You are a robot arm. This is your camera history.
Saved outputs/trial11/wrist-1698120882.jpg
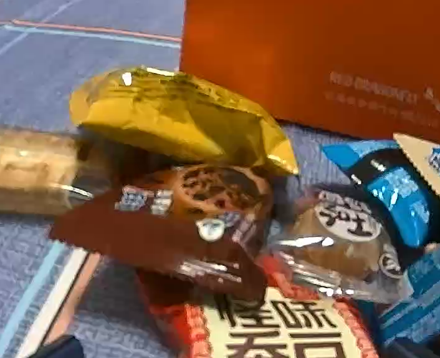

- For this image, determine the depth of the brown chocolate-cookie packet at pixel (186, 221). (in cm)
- 15.4 cm
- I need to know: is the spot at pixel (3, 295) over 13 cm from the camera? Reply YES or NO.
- YES
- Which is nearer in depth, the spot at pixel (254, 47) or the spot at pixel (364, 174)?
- the spot at pixel (364, 174)
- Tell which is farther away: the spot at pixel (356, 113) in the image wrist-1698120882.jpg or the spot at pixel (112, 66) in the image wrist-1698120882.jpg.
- the spot at pixel (112, 66) in the image wrist-1698120882.jpg
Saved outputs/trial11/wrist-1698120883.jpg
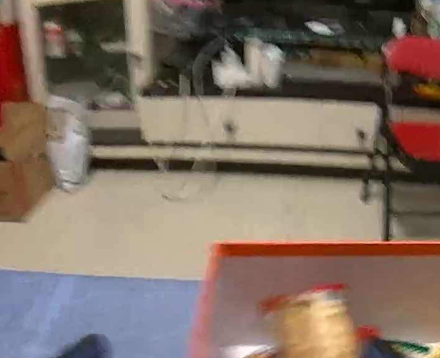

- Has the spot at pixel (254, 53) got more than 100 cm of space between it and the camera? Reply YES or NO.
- YES
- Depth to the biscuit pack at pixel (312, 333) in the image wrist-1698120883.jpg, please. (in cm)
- 24.7 cm
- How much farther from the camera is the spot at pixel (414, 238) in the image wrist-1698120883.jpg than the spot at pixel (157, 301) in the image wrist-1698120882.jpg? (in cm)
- 102.2 cm
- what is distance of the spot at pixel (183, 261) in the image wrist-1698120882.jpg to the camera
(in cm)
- 13.7 cm
